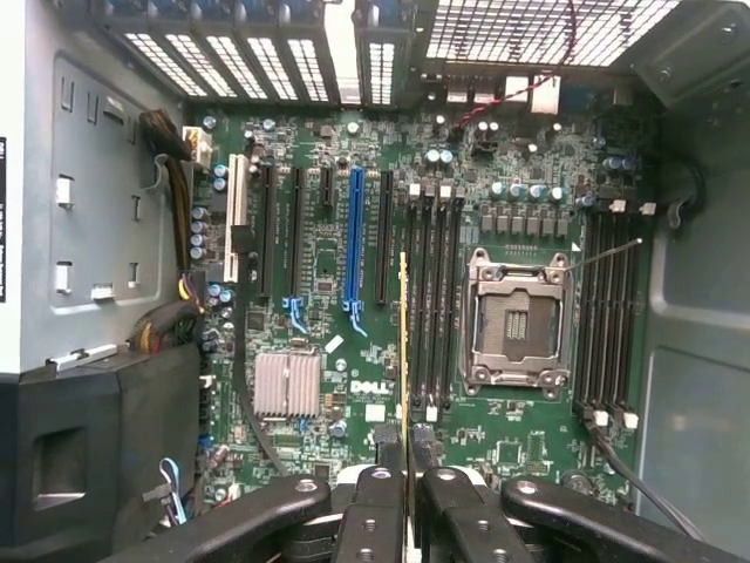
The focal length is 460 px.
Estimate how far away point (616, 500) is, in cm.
32.8
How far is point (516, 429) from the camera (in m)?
0.327
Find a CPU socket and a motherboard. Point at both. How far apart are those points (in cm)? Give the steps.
CPU socket: pixel (513, 325), depth ≈ 32.1 cm
Motherboard: pixel (483, 211), depth ≈ 32.0 cm
Gap in the image plane ≈ 8.2 cm
Depth gap = 32.1 - 32.0 = 0.1 cm
Straight-line distance = √(gap in the image plane² + depth gap²) = √(8.2² + 0.1²) = 8.2 cm
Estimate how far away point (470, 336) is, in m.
0.322
